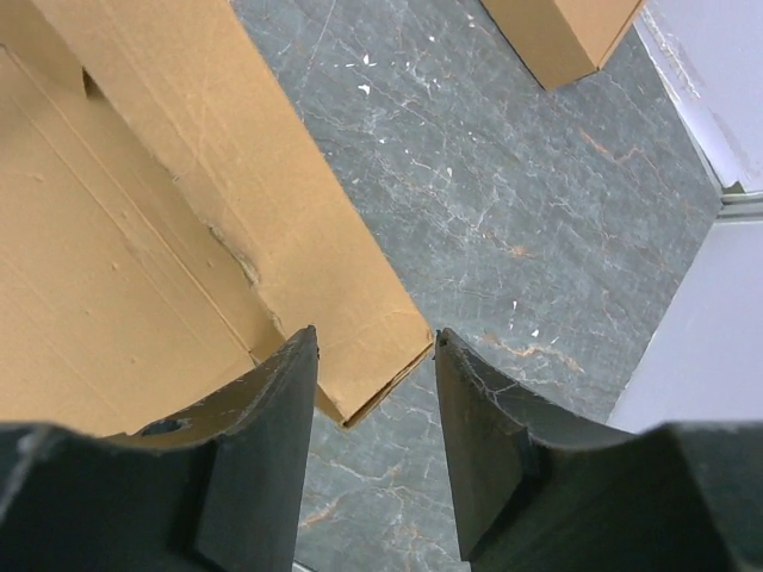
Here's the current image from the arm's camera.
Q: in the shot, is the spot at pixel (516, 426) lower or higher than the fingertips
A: Lower.
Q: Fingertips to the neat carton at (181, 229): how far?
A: 24.3 centimetres.
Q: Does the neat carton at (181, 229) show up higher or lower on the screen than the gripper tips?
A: Higher.
